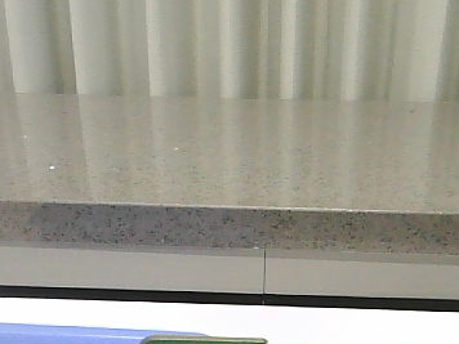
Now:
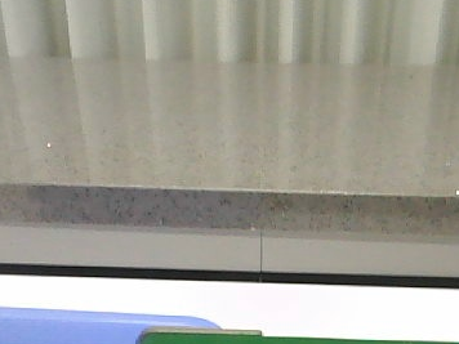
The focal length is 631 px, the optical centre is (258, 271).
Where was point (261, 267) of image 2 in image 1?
[263, 289]
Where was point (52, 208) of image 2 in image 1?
[52, 227]
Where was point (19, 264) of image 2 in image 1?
[18, 286]
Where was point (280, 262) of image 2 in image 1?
[283, 282]
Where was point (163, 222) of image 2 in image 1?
[164, 241]
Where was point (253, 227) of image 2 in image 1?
[256, 246]
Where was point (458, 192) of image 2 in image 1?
out of view
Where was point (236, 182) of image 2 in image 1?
[239, 201]
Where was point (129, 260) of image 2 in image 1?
[130, 281]
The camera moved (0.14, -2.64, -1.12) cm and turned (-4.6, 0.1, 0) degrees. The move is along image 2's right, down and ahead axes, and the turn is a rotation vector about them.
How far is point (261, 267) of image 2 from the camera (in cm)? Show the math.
In image 1: (263, 289)
Lens distortion: small
Without the rotation = (263, 289) rotated by (4.6, -0.1, 0) degrees = (262, 238)
Shift in y = 238 - 267 = -29 px
Pixels from centre = 238 - 271 = -33 px
Depth = (focal length * move down - pixels from centre * move ahead) / shift = (631 * (-2.64) - (-33) * (-1.12)) / (-29) = (-1665.84 - 36.96) / (-29) = -1702.8 / (-29) = 58.7 cm
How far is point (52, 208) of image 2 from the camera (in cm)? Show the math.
In image 1: (52, 227)
Lens distortion: small
Without the rotation = (52, 227) rotated by (4.6, -0.1, 0) degrees = (49, 176)
Shift in y = 176 - 208 = -32 px
Pixels from centre = 176 - 271 = -95 px
Depth = (focal length * move down - pixels from centre * move ahead) / shift = (631 * (-2.64) - (-95) * (-1.12)) / (-32) = (-1665.84 - 106.4) / (-32) = -1772.24 / (-32) = 55.4 cm
